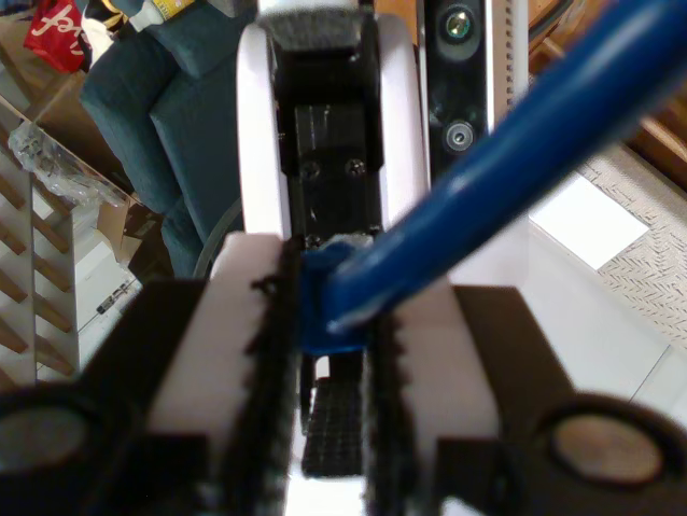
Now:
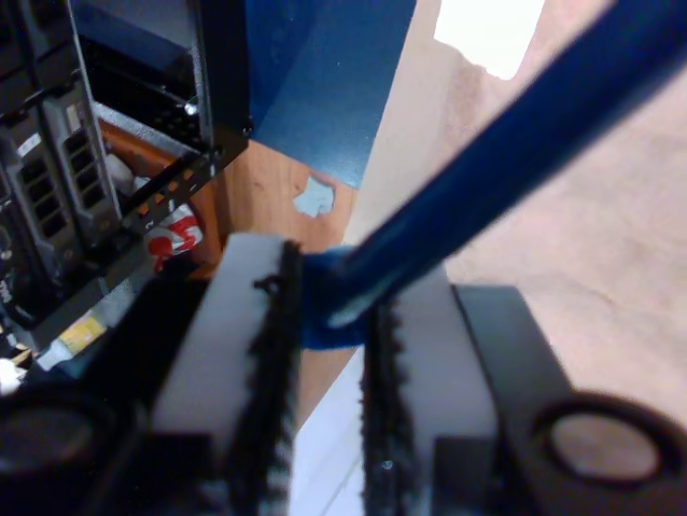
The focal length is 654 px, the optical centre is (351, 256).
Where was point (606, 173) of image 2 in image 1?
out of view
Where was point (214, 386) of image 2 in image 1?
moved
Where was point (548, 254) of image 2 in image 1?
out of view
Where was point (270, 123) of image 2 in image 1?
out of view
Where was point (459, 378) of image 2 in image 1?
moved
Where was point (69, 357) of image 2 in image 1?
[155, 21]
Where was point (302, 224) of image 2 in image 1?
out of view
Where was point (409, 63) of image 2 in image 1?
out of view
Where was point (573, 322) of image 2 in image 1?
out of view
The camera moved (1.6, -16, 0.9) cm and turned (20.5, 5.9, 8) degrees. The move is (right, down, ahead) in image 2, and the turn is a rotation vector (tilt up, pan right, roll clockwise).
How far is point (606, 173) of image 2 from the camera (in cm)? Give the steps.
Same point in image 1: out of view, so can't triangulate
Depth ~ 31.2 cm
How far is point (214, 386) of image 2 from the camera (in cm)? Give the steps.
Same point in image 1: it moved, so can't triangulate
Depth ~ 7.0 cm
